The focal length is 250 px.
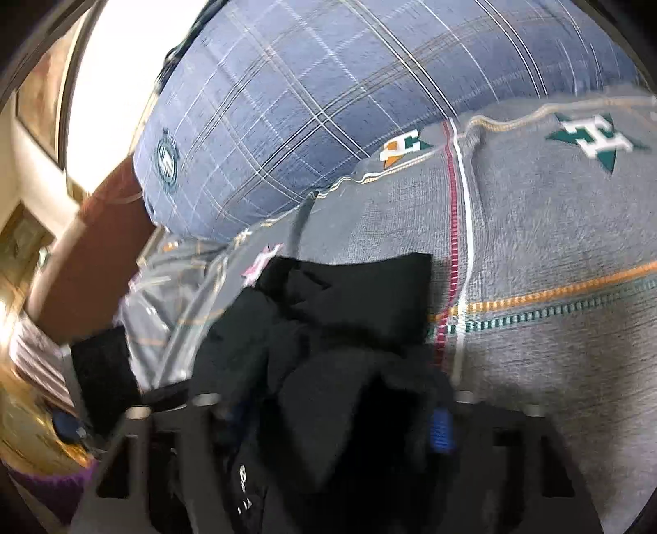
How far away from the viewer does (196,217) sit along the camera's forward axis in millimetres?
553

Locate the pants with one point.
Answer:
[349, 329]

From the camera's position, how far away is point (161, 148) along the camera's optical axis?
461 mm

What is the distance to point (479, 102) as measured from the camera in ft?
0.758

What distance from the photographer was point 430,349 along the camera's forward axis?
119 mm

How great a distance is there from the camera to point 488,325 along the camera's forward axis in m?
0.105

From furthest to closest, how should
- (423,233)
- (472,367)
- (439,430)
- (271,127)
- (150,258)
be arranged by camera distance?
(150,258) → (271,127) → (423,233) → (472,367) → (439,430)

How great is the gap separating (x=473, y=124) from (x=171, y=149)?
61.2cm

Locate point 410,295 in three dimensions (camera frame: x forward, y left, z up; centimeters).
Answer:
(13.1, -4.0, -0.7)

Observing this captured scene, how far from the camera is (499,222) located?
0.418 feet

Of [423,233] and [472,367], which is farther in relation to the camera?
[423,233]

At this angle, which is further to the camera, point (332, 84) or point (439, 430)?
point (332, 84)

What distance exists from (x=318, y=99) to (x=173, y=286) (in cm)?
50.8

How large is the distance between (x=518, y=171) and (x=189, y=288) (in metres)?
0.626

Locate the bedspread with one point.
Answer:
[554,230]

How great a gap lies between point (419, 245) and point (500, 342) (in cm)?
8.7

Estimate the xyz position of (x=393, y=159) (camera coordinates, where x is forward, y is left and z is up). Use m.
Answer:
(0.290, -0.075, 0.158)

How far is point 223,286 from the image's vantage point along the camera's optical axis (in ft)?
1.357

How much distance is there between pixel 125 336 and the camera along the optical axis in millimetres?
193
